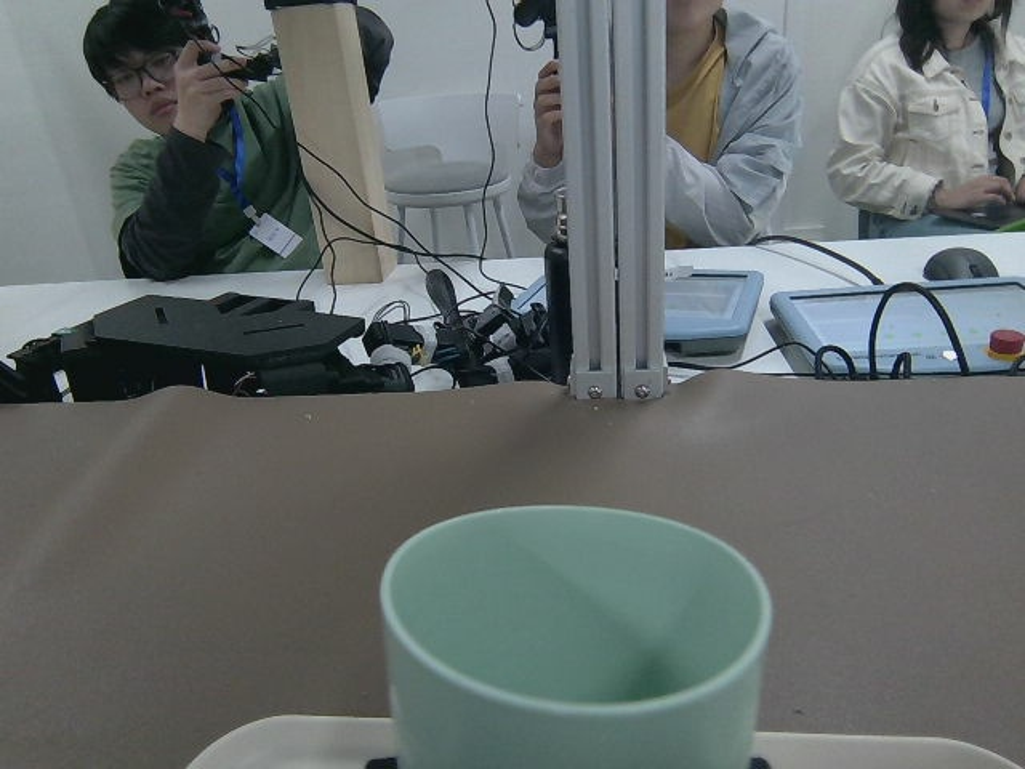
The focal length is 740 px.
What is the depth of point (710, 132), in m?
1.260
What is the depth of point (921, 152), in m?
1.765
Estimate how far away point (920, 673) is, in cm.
30.6
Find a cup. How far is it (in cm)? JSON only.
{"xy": [561, 636], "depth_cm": 18.7}
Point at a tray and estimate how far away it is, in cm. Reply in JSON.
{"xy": [282, 740], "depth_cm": 29.2}
